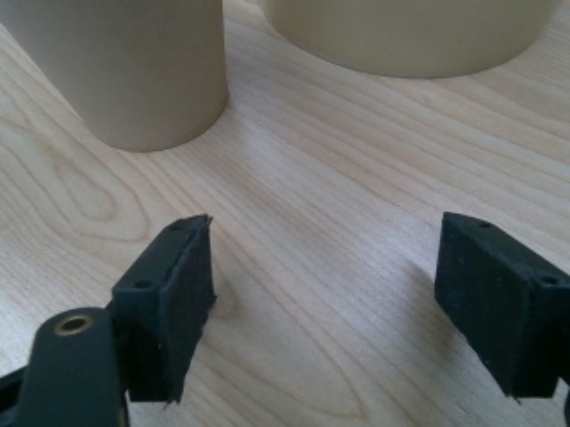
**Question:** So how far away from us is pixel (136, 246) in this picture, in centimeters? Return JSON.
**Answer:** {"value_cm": 11.4}

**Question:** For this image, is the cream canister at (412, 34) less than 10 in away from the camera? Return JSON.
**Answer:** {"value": true}

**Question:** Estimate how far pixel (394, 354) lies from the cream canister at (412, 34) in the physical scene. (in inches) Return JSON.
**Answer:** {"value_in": 4.2}

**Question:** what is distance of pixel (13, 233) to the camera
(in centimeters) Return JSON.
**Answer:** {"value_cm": 11.6}

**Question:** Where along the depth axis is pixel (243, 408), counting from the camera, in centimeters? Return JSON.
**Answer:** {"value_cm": 9.2}

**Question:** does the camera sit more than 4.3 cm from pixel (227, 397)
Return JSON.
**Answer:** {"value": true}

